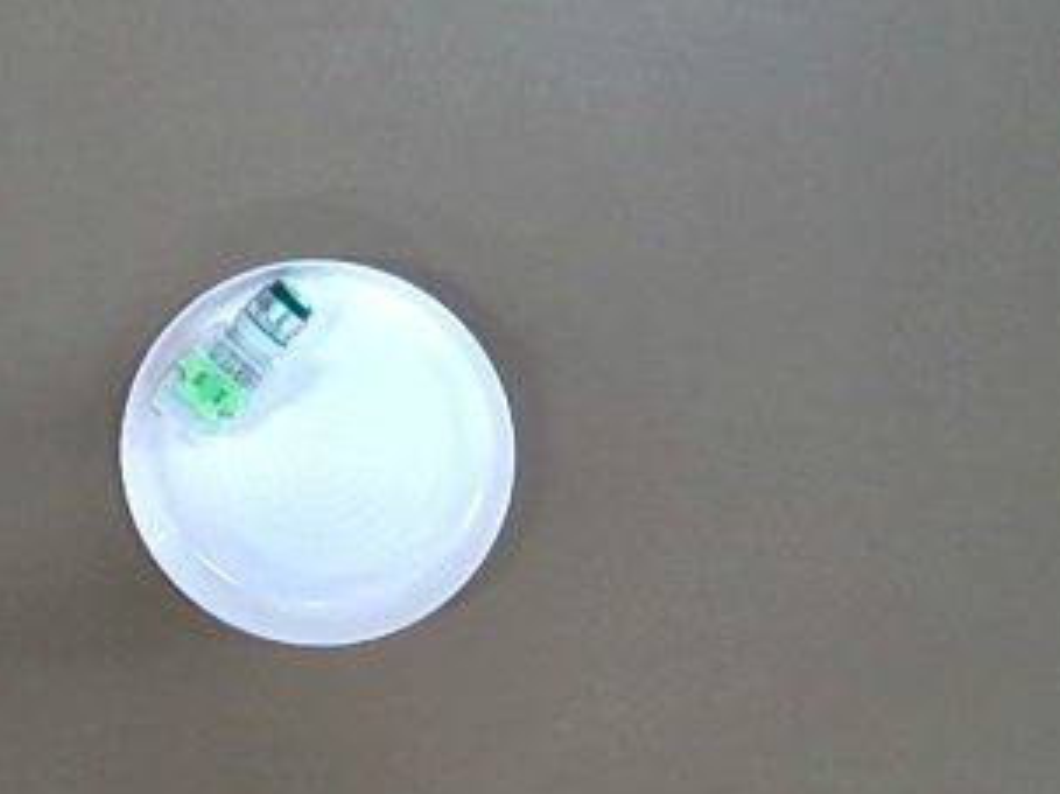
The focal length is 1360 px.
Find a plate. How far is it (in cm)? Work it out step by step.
Pixel: (341, 515)
Edges: (180, 316), (457, 593)
Apparent span = √((457 - 180)² + (593 - 316)²) = 392 px
Actual span ≈ 18.4 cm
Distance from the camera = focal length · actual span / apparent span = 1360 · 18.4 / 392 = 63.8 cm
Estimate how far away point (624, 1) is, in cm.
61.1
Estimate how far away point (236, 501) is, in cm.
65.5
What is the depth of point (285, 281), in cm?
61.9
